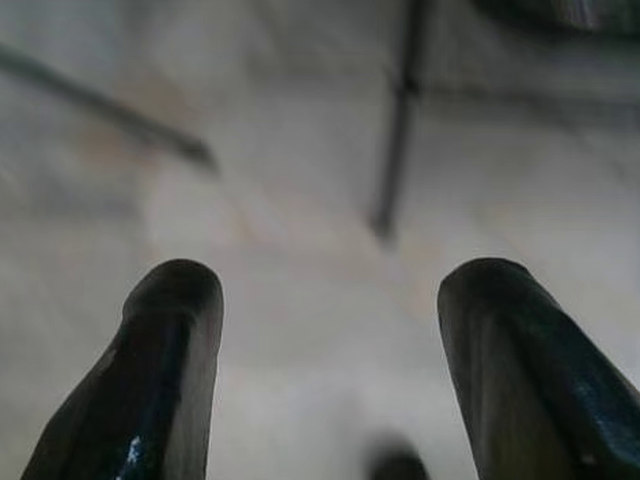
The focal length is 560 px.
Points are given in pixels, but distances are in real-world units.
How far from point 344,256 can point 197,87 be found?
0.328 metres

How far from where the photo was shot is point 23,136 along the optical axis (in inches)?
30.78

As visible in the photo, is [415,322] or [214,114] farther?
[214,114]

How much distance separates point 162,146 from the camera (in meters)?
0.766

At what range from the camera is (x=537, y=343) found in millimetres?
74

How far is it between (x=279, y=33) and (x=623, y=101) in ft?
1.606

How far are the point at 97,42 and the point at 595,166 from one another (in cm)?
72.3

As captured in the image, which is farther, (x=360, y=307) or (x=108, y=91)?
(x=108, y=91)

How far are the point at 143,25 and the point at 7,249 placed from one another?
37.9 centimetres

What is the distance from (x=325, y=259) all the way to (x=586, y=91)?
1.451 feet

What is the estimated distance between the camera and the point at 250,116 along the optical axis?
2.546 feet

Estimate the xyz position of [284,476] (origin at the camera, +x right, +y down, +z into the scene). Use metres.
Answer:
(-0.040, 0.267, 0.613)

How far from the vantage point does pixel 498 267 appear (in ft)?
0.319

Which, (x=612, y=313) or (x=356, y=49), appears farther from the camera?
(x=356, y=49)

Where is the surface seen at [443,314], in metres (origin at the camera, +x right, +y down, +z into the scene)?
(0.024, 0.014, 0.106)

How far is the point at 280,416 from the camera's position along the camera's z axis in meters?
0.633

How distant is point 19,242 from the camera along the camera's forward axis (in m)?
0.747

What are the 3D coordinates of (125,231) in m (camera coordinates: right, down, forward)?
(-0.261, -0.011, 0.733)

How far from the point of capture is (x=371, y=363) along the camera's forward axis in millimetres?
645

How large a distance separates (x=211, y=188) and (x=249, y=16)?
0.887 feet

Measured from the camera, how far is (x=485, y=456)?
86 mm
